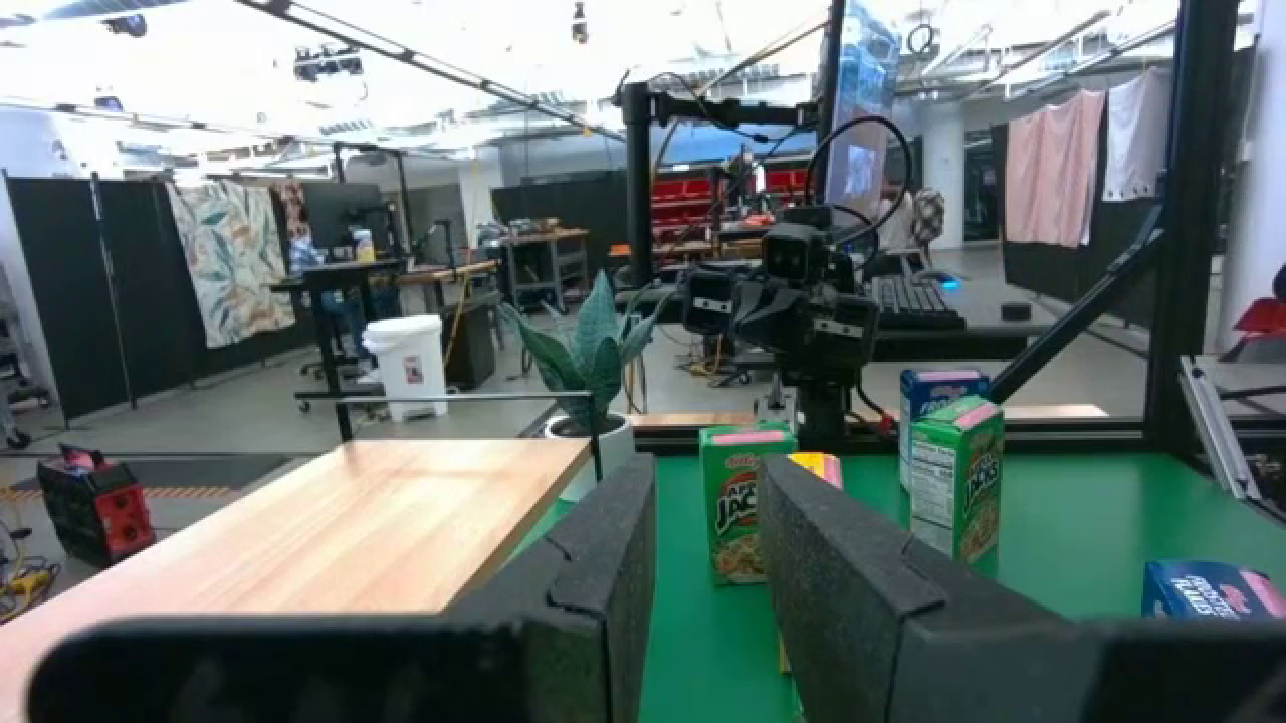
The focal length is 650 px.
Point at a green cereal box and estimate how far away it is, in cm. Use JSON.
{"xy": [734, 444], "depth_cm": 49.7}
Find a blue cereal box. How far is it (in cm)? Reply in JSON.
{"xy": [931, 388], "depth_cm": 61.7}
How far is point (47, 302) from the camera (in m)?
4.388
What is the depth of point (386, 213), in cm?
460.7
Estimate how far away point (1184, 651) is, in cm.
3.5
